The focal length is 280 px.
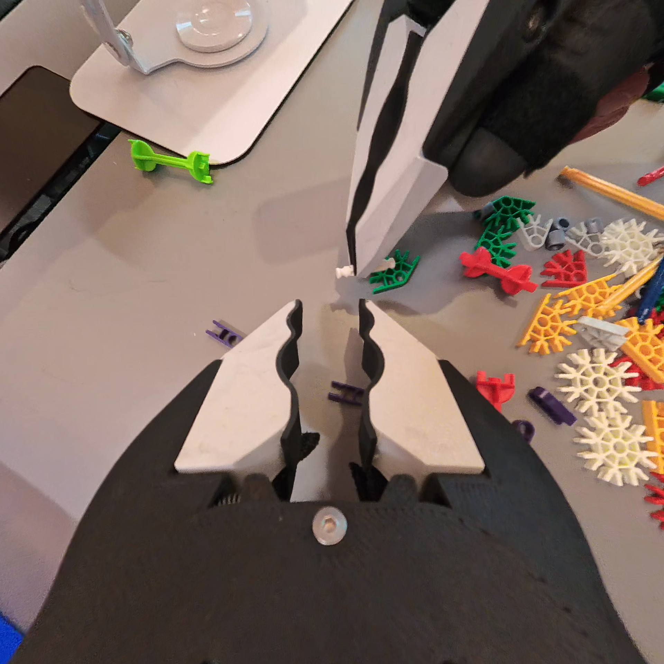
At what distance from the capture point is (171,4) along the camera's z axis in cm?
23.8

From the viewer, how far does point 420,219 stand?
0.191m

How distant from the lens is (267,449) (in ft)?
0.219

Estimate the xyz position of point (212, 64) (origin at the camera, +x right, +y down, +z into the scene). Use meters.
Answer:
(-0.093, -0.208, 0.217)

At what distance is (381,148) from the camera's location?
12.7 cm

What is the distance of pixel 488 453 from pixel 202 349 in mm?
165

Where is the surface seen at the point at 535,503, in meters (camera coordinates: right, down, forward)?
(0.041, 0.034, 0.056)

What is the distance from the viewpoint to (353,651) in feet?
0.121

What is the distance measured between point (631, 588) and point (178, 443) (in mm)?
227

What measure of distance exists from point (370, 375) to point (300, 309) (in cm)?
4.9

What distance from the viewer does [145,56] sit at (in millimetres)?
225

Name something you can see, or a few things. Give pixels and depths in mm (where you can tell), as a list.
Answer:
- purple clip (347,391): 168 mm
- rod (343,271): 151 mm
- green fan connector (395,269)
- grey table (144,287): 189 mm

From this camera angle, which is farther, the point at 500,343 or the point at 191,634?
the point at 500,343

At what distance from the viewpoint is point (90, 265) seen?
19.4 centimetres

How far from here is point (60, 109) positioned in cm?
22.5

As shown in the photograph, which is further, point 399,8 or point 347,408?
point 347,408

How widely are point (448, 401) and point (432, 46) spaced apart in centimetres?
11.6

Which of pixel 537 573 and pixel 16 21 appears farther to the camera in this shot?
pixel 16 21
